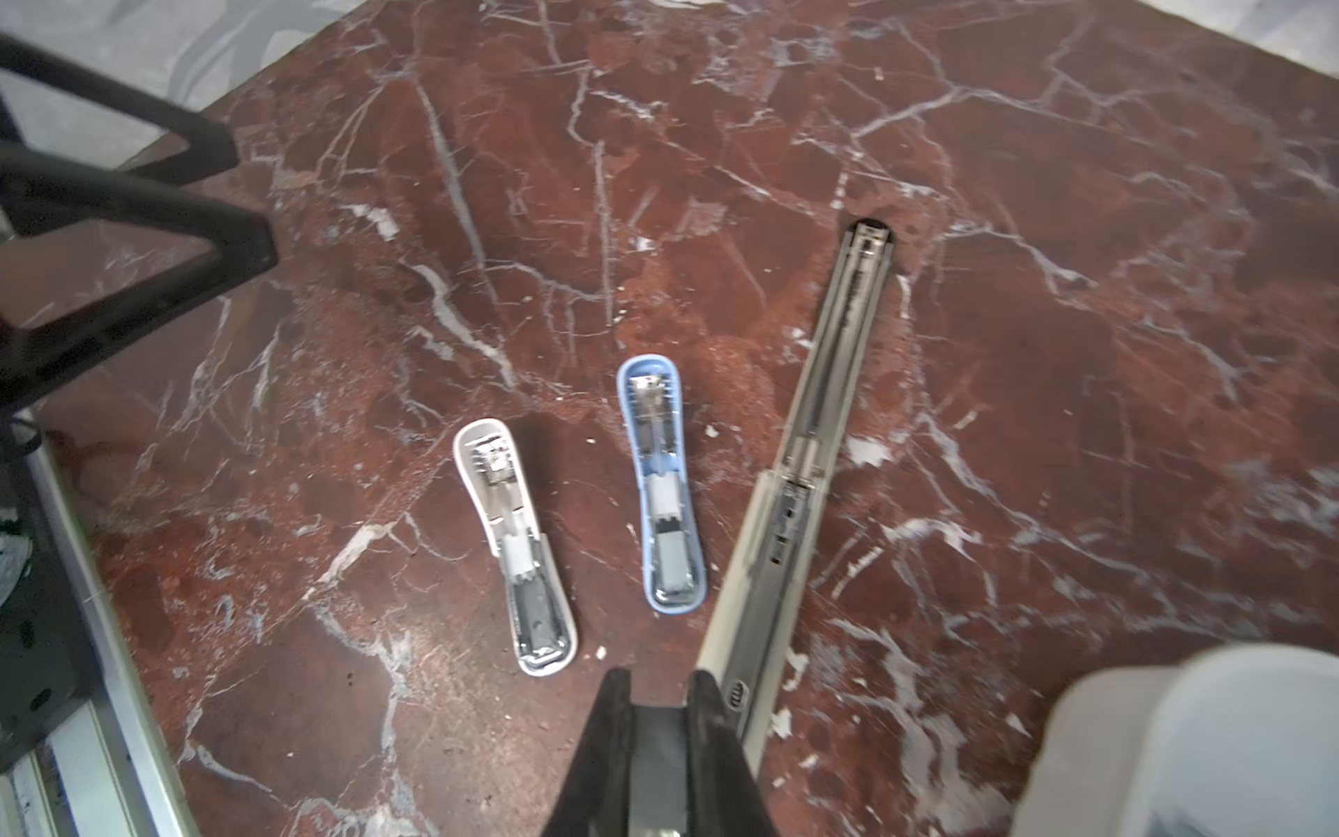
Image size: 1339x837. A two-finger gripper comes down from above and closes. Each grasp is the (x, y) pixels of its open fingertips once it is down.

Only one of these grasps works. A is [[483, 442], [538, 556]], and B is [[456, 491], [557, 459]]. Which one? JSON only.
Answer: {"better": "B", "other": "slips"}

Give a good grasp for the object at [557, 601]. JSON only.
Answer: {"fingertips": [[483, 567], [569, 531]]}

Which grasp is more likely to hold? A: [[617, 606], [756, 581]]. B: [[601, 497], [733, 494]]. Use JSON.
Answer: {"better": "B", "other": "slips"}

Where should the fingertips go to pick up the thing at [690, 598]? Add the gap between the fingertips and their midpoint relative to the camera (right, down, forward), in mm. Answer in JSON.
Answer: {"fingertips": [[621, 502], [712, 491]], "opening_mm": 45, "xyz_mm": [7, 35, 233]}

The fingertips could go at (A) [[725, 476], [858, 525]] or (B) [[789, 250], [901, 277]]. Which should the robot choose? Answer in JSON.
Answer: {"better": "A", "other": "off_balance"}

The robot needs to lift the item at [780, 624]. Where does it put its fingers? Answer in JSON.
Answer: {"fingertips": [[757, 437], [852, 469]]}

